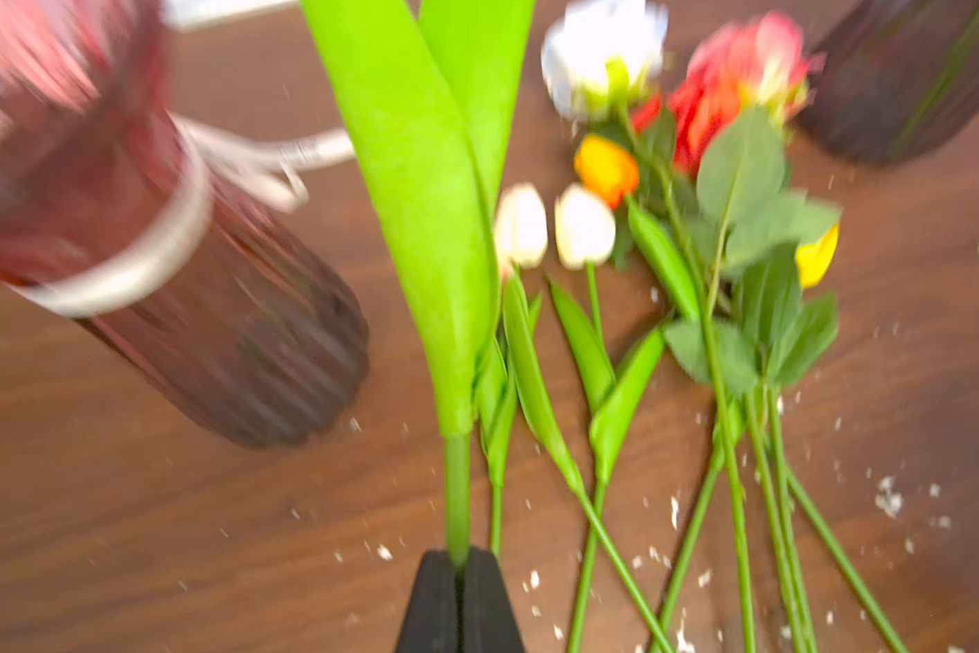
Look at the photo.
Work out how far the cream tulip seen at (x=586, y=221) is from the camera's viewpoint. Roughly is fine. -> about 300 millimeters
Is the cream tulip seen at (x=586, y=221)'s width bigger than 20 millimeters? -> yes
